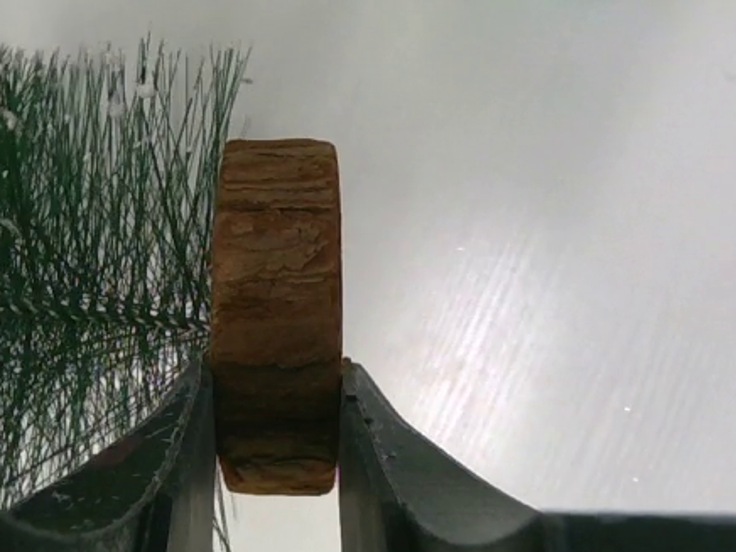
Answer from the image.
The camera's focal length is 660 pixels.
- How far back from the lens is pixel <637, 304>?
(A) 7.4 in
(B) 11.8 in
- B
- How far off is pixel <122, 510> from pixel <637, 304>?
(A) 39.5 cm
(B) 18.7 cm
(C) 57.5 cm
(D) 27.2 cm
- D
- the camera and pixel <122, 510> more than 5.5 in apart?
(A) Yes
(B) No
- B
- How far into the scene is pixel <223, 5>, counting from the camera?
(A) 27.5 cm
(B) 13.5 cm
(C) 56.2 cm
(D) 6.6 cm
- A
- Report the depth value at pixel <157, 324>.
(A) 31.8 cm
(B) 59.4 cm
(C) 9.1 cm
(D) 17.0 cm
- D
